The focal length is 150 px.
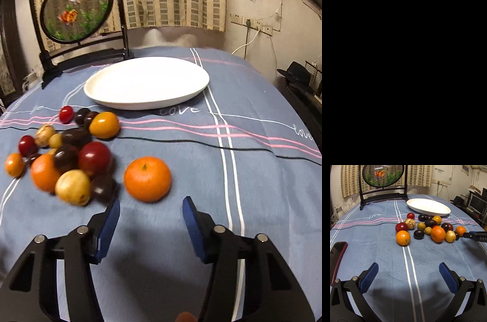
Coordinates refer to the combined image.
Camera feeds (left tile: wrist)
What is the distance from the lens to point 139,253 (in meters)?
0.114

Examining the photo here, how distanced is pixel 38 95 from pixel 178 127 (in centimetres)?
48.7

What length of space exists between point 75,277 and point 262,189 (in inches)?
7.10

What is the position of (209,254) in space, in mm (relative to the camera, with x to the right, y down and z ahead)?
(25, 47, 63)

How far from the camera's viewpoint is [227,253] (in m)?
0.058

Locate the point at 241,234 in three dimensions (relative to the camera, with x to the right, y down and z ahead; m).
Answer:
(0.077, 0.069, 0.117)

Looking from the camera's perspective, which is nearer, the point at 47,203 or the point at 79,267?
the point at 79,267

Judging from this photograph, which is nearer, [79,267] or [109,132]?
[79,267]

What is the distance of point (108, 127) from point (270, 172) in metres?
0.213

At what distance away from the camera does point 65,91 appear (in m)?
0.323

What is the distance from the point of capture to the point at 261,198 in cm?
13.6

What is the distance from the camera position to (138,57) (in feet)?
1.431

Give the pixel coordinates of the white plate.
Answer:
(103,96)

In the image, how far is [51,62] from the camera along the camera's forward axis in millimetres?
398

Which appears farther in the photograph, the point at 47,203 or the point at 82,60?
the point at 82,60

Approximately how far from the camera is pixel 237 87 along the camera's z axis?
0.899 ft

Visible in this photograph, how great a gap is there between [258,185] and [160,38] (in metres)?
1.115

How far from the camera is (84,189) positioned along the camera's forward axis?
0.432 ft

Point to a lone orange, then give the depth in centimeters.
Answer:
[147, 178], 12.8 centimeters
